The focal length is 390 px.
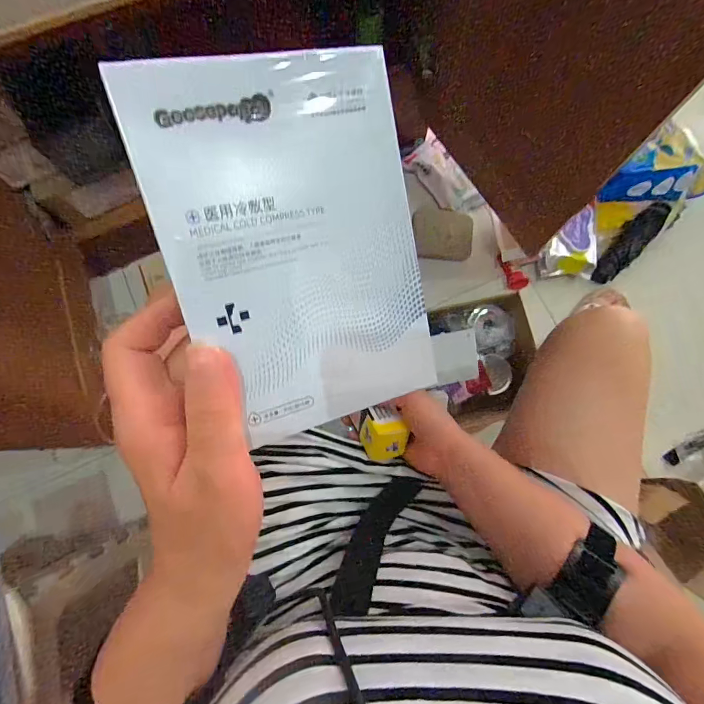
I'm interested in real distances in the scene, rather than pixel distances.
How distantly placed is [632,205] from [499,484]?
2.494ft

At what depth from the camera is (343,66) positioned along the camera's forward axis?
6.71 inches

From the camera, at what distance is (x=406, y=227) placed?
194 millimetres

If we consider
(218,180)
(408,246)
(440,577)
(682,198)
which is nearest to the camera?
(218,180)

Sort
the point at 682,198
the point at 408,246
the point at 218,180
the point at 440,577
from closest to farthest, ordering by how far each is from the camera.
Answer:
the point at 218,180 < the point at 408,246 < the point at 440,577 < the point at 682,198

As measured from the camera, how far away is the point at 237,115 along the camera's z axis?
162 mm

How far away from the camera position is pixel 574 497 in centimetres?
35.5

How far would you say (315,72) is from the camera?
168 mm

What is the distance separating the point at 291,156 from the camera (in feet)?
0.57

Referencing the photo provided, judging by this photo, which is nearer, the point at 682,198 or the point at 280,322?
the point at 280,322

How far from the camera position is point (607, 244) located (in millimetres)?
857

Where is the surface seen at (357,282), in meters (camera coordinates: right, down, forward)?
(0.002, -0.035, 0.194)

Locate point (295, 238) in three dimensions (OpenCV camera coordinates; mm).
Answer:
(-26, -52, 179)

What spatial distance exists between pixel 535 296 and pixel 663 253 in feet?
2.00

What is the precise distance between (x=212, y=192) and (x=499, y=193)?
2.349 feet

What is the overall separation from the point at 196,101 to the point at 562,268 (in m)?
0.84

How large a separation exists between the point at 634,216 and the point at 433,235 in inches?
16.33

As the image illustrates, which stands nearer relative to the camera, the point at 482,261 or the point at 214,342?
the point at 214,342

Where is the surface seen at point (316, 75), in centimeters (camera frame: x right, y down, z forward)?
(-1.5, -12.0, 16.8)

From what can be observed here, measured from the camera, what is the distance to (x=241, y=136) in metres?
0.16

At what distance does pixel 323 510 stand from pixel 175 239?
0.32 metres

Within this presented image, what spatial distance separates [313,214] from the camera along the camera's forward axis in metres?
0.18

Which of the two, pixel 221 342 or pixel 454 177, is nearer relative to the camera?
pixel 221 342
